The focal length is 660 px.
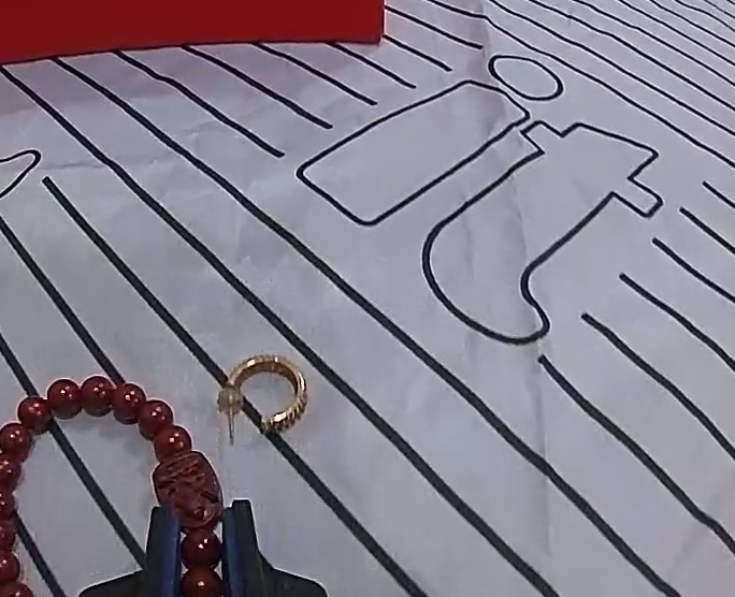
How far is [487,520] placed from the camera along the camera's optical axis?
4.94 inches

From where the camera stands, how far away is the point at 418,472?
0.132m

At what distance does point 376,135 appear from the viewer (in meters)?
0.195

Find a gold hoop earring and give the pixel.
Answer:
(270,393)

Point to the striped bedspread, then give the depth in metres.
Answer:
(522, 504), 0.128 metres

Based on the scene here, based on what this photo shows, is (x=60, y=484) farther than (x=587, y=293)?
No

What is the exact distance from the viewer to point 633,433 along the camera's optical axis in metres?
0.138

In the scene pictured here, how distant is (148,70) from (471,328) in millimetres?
148

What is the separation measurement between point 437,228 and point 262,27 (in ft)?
0.350

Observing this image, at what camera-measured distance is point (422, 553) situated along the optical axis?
12.1cm

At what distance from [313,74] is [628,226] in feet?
0.364

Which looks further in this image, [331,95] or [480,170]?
[331,95]

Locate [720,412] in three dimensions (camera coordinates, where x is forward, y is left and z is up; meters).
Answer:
(0.141, -0.085, -0.024)

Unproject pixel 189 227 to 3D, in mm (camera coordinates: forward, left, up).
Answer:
(171, 46, 19)

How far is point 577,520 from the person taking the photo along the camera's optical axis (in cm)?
12.6

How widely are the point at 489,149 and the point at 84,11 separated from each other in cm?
15.1

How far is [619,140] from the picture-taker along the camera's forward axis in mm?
199

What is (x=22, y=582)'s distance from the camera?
11.1cm

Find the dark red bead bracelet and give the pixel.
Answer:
(28, 504)
